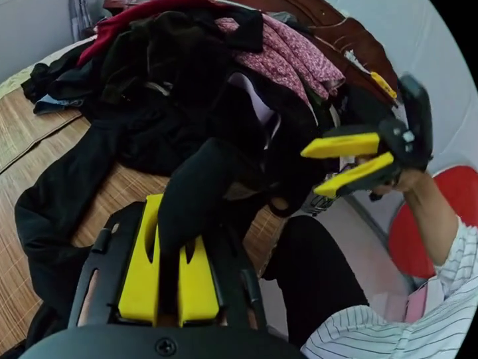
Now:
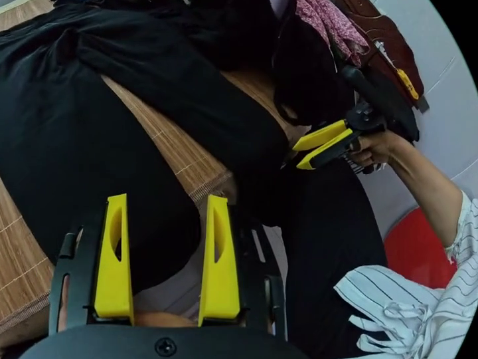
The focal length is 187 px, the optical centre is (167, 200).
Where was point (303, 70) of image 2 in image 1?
[289, 171]
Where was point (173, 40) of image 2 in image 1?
[169, 166]
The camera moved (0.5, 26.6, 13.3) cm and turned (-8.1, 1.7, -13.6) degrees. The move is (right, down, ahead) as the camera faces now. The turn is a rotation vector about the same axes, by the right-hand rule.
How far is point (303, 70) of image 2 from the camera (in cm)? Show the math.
Same point in image 1: (289, 171)
Lens distortion: too large to triangulate
Estimated depth: about 33.3 cm
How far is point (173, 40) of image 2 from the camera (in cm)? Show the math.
Same point in image 1: (169, 166)
Lens distortion: too large to triangulate
Estimated depth: about 40.8 cm
